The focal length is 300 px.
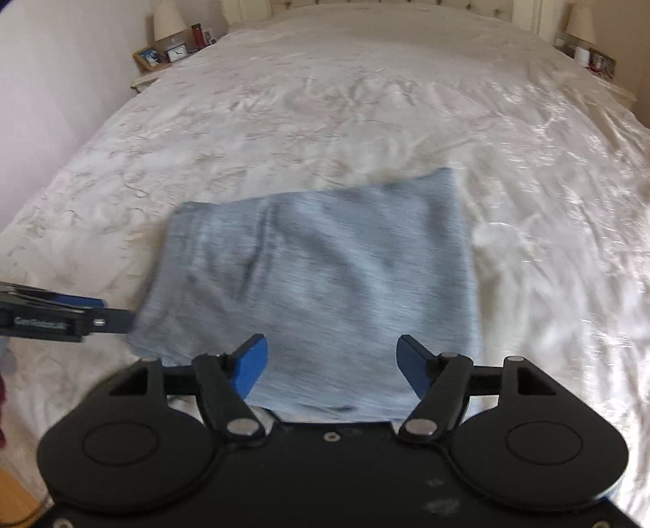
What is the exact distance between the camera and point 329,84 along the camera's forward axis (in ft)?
1.96

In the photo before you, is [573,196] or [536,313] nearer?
[536,313]

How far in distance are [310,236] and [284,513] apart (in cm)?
28.5

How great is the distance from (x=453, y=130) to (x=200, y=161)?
0.43 meters

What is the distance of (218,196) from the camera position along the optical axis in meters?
0.39

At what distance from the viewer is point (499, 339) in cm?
24.3

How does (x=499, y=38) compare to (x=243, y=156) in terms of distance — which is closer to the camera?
(x=243, y=156)

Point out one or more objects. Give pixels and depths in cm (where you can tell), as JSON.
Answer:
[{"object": "bed", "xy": [528, 162], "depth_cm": 39.1}, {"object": "pants", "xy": [317, 276]}]

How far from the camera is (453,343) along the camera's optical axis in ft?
0.79

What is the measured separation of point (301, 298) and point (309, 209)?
114mm

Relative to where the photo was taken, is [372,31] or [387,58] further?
[372,31]

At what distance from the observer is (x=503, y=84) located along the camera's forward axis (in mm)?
617

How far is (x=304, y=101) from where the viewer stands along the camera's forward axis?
547 mm

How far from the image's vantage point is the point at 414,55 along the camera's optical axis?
738 millimetres

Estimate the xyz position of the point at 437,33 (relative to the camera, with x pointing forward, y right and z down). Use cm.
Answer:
(90.0, 42.7, -99.6)

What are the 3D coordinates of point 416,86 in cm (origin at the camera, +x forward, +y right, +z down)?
(57.2, 18.7, -42.9)

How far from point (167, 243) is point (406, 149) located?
0.35 m

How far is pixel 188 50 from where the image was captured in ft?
4.26
